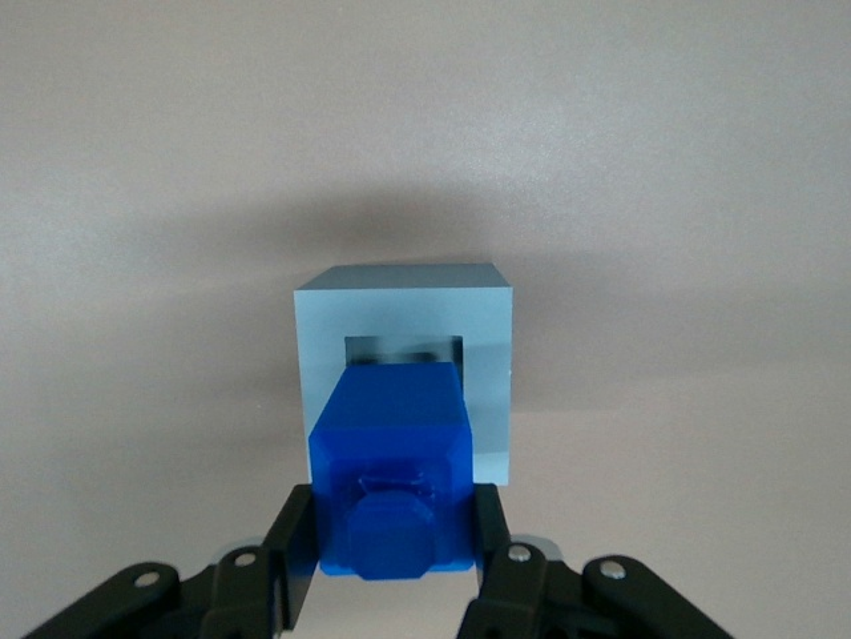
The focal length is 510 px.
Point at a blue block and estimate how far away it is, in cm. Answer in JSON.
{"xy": [391, 438], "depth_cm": 13.9}
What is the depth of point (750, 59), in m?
0.26
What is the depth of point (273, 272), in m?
0.29
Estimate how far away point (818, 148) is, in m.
0.27
